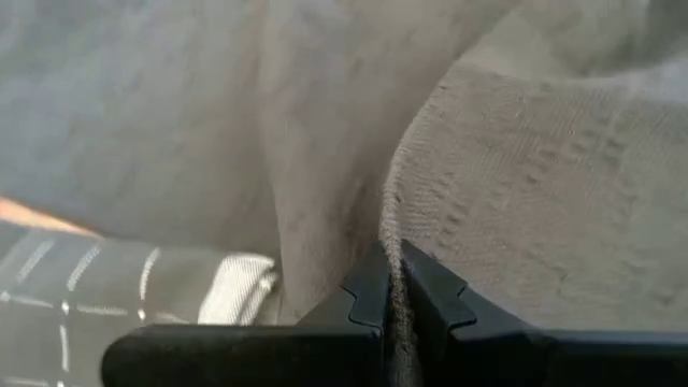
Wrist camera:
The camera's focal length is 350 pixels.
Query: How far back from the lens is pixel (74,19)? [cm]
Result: ~27.1 cm
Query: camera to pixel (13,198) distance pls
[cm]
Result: ~20.3 cm
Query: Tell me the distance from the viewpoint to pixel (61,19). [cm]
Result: ~27.3 cm
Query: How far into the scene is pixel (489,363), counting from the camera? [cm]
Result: ~4.2 cm
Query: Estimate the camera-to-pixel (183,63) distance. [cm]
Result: ~23.0 cm
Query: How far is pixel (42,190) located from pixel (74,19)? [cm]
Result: ~15.7 cm
